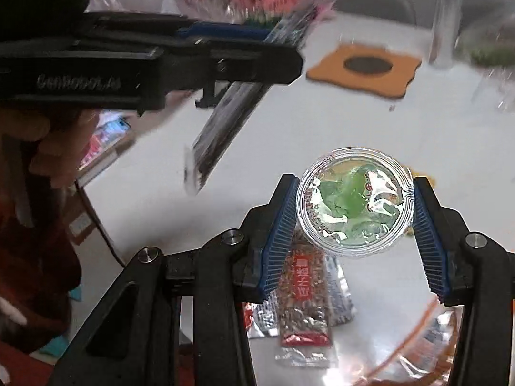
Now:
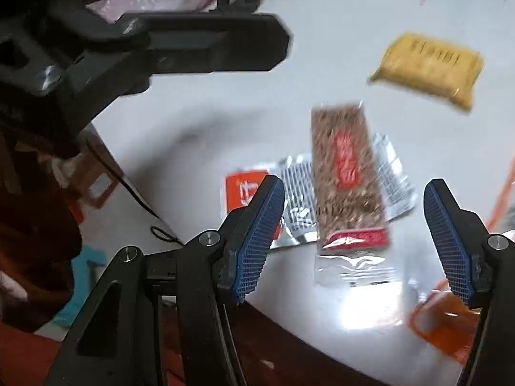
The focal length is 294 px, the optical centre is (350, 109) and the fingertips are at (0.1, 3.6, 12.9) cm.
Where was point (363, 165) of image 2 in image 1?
[316, 282]
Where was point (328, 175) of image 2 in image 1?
[288, 289]
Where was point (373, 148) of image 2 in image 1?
[325, 268]
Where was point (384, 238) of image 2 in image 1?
[327, 339]
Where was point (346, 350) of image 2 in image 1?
out of view
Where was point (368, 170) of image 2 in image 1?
[320, 286]
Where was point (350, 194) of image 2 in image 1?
[304, 305]
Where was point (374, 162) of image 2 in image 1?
[325, 279]
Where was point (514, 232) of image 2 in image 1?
[431, 342]
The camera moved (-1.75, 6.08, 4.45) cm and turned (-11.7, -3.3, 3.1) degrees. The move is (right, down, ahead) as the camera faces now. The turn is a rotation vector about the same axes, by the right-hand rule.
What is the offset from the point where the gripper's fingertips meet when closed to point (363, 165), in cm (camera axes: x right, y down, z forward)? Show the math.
Match in image 1: (316, 282)
Lens distortion: too large to triangulate
Depth ≈ 19.0 cm
Right of the camera = (x − centre x) × depth ÷ focal length = (363 − 350) × 19.0 ÷ 294 = 0.8 cm
Down from the camera = (y − centre y) × depth ÷ focal length = (165 − 109) × 19.0 ÷ 294 = 3.6 cm
From the fingertips = (right, down, depth) − fingertips = (0.8, 3.6, 19.0) − (0.1, 3.6, 12.9) = (0.7, 0.0, 6.1) cm
Between the fingers? no
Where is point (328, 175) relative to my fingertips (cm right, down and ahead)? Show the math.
Match in image 1: (288, 289)
Lens distortion: too large to triangulate
Depth ≈ 18.5 cm
Right of the camera = (x − centre x) × depth ÷ focal length = (328 − 350) × 18.5 ÷ 294 = -1.4 cm
Down from the camera = (y − centre y) × depth ÷ focal length = (175 − 109) × 18.5 ÷ 294 = 4.2 cm
From the fingertips = (right, down, depth) − fingertips = (-1.4, 4.2, 18.5) − (0.1, 3.6, 12.9) = (-1.5, 0.6, 5.6) cm
Between the fingers? no
